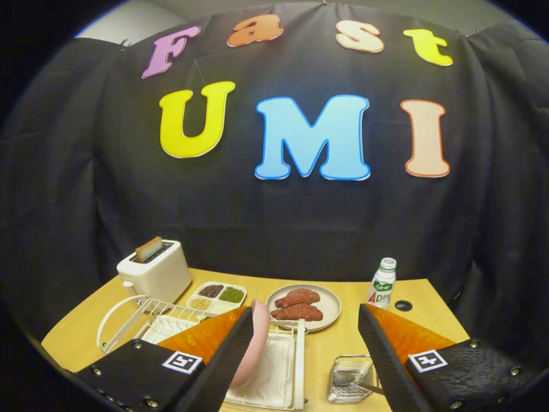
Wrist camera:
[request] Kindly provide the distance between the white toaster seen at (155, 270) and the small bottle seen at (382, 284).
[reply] Around 567 mm, point to point.
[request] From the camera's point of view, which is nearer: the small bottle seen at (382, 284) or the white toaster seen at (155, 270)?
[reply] Pretty sure it's the small bottle.
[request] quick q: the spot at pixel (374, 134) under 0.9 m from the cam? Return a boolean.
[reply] true
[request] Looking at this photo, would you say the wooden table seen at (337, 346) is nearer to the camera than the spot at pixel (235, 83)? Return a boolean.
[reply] true
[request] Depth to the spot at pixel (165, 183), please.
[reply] Depth: 747 mm.
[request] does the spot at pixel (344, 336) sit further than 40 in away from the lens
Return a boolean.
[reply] false
